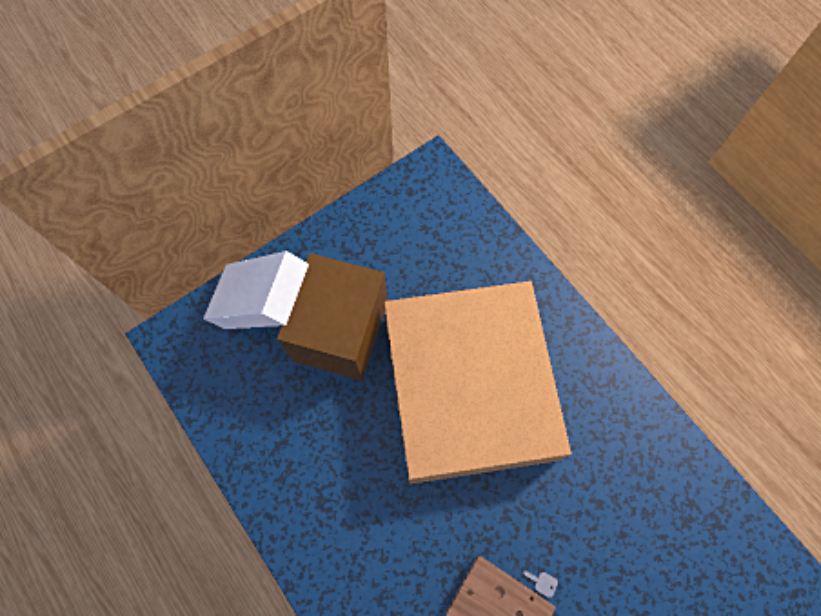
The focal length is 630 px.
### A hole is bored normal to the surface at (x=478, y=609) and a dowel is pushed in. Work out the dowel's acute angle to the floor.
90 deg

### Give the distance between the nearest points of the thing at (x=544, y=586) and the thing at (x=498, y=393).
12.7 cm

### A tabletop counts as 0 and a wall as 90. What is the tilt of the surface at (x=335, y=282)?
0 deg

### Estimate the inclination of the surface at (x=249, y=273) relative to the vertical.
45 deg

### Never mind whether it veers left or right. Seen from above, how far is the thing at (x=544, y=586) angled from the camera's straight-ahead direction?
61 deg

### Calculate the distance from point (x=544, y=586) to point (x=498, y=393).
24.7 cm

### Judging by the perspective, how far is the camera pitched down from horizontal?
70 deg

